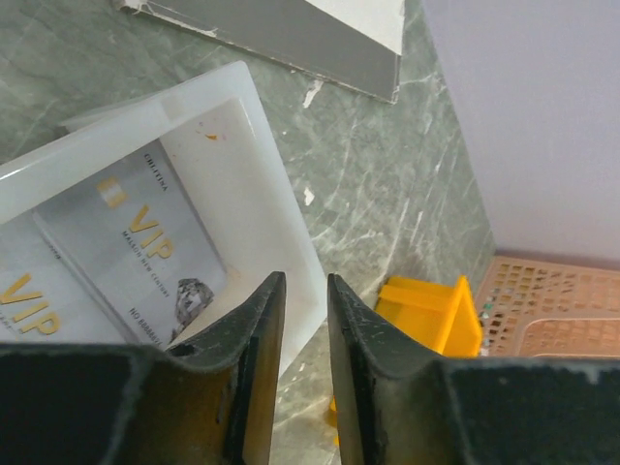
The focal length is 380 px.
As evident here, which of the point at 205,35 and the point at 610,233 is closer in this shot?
the point at 205,35

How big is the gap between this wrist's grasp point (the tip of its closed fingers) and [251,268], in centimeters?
7.6

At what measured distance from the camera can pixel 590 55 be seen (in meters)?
0.38

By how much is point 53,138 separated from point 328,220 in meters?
0.20

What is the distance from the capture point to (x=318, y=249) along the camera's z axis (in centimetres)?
30.4

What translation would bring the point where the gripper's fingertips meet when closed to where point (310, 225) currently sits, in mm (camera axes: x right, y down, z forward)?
(0, -26, 144)

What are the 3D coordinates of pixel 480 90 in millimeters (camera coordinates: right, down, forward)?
(211, -178, 464)

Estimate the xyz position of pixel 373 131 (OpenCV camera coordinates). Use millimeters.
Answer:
(60, -96, 350)

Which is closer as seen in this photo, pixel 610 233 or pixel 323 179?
pixel 323 179

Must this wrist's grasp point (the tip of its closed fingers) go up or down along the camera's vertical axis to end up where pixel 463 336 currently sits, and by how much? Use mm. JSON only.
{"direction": "down", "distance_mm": 94}

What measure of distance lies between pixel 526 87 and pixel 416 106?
0.14 metres

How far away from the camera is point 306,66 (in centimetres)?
25.7

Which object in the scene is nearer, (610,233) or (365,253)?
(365,253)

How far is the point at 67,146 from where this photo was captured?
96 mm

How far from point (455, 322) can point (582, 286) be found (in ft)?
1.18

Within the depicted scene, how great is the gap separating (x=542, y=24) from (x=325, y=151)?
0.898ft

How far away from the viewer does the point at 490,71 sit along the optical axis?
1.433ft

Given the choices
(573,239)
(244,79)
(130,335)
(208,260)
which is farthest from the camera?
(573,239)

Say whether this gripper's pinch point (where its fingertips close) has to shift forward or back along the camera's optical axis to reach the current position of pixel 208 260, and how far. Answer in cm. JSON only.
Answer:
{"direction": "forward", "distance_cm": 7.4}

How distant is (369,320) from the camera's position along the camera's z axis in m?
0.10

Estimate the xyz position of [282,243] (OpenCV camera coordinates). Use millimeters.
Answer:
(-13, 4, 190)

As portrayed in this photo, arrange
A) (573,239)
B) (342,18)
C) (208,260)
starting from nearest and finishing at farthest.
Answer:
(208,260)
(342,18)
(573,239)

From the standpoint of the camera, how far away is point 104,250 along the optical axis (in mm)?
177

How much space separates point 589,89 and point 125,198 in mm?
477

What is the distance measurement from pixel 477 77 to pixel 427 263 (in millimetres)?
231

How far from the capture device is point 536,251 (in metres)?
0.70

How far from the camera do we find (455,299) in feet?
1.11
